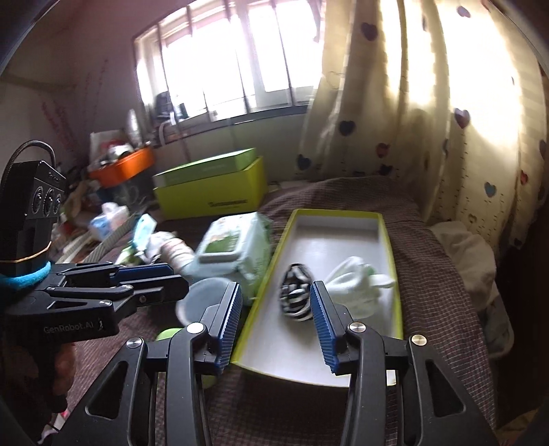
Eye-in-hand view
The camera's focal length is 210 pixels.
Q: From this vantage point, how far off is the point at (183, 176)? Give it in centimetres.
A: 45.3 centimetres
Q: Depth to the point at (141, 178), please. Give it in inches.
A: 27.3 inches
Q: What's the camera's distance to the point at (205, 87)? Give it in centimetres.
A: 54.9 centimetres
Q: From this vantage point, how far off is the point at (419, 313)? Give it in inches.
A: 7.7 inches
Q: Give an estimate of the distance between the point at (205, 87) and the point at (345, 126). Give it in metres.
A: 0.464 metres
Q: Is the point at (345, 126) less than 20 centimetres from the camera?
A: no
